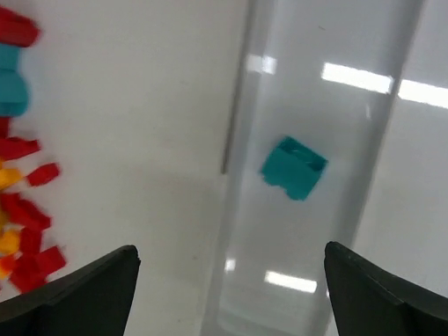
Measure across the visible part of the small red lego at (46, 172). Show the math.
Actual span ≈ 2.8 cm
Edges: (28, 182), (58, 167)
Span in the image = √((58 − 28)² + (182 − 167)²) = 34 px
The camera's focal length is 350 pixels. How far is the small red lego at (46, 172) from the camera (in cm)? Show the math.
Depth = focal length × actual span ÷ span in the image = 350 × 2.8 ÷ 34 = 28.8 cm
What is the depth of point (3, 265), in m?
0.324
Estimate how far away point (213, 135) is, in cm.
24.5
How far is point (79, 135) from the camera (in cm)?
27.7
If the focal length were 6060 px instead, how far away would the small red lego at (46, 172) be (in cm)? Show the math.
Depth = focal length × actual span ÷ span in the image = 6060 × 2.8 ÷ 34 = 499.1 cm
